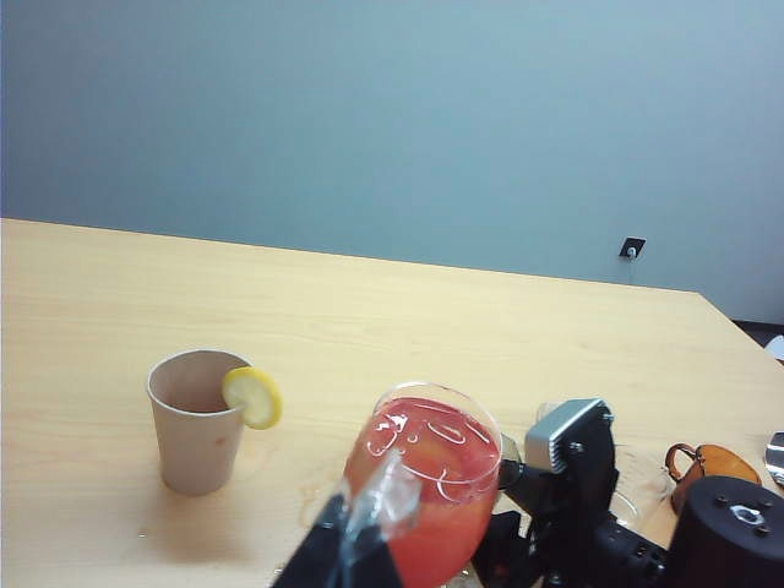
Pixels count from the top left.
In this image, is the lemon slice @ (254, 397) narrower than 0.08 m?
yep

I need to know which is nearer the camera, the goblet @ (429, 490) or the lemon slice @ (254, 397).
the goblet

